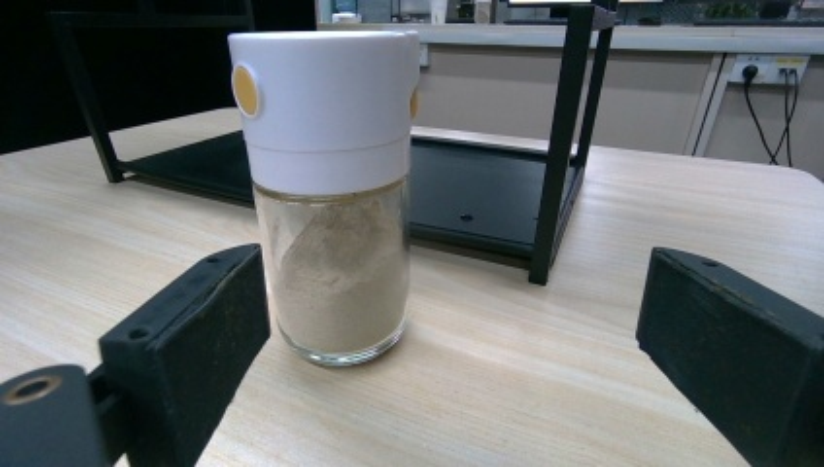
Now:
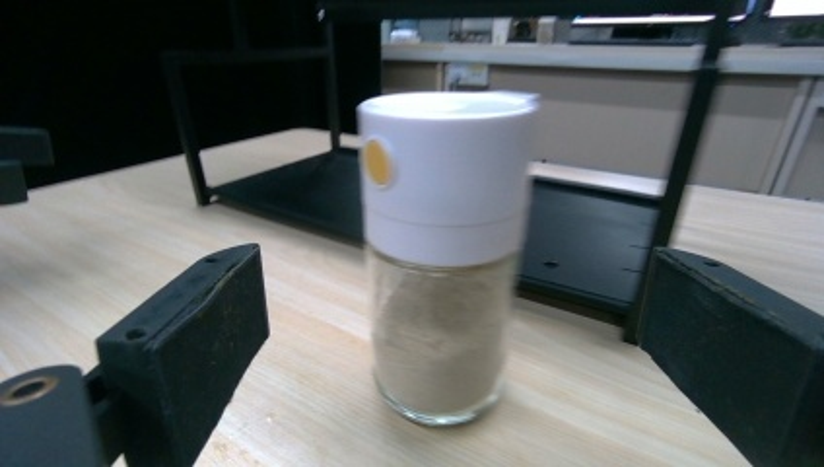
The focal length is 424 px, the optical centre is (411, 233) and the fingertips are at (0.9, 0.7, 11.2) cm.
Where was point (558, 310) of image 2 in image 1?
[473, 259]
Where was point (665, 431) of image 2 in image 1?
[559, 354]
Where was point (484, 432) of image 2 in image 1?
[387, 368]
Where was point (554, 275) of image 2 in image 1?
[469, 226]
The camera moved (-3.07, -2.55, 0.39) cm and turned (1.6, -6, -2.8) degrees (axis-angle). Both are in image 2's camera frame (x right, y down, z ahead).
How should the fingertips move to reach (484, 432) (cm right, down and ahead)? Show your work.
Match in image 1: (387, 368)
Lens distortion: small
With the camera's turn undone = (387, 368) rotated by (-1.6, 6, 2.8) degrees = (424, 381)
Disparity in x = 424 − 484 = -60 px
Pixels from centre = 424 − 411 = 13 px
Depth = (focal length × move right − pixels from centre × move ahead) / disparity = (424 × (-3.07) − 13 × 0.39) / (-60) = (-1301.68 − 5.07) / (-60) = -1306.75 / (-60) = 21.8 cm
Right of the camera = (x − centre x) × depth / focal length = (484 − 411) × 21.8 / 424 = 3.8 cm
Down from the camera = (y − centre y) × depth / focal length = (432 − 233) × 21.8 / 424 = 10.2 cm
From the fingertips = (right, down, depth) − fingertips = (3.8, 10.2, 21.8) − (0.9, 0.7, 11.2) = (2.9, 9.5, 10.6) cm
Between the fingers? no
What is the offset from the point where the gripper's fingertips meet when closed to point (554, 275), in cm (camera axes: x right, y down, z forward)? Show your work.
Match in image 1: (469, 226)
Lens distortion: small
With the camera's turn undone = (469, 226) rotated by (-1.6, 6, 2.8) degrees = (515, 242)
Disparity in x = 515 − 554 = -39 px
Pixels from centre = 515 − 411 = 104 px
Depth = (focal length × move right − pixels from centre × move ahead) / disparity = (424 × (-3.07) − 104 × 0.39) / (-39) = (-1301.68 − 40.56) / (-39) = -1342.24 / (-39) = 34.4 cm
Right of the camera = (x − centre x) × depth / focal length = (554 − 411) × 34.4 / 424 = 11.6 cm
Down from the camera = (y − centre y) × depth / focal length = (275 − 233) × 34.4 / 424 = 3.4 cm
From the fingertips = (right, down, depth) − fingertips = (11.6, 3.4, 34.4) − (0.9, 0.7, 11.2) = (10.7, 2.7, 23.2) cm
Between the fingers? no
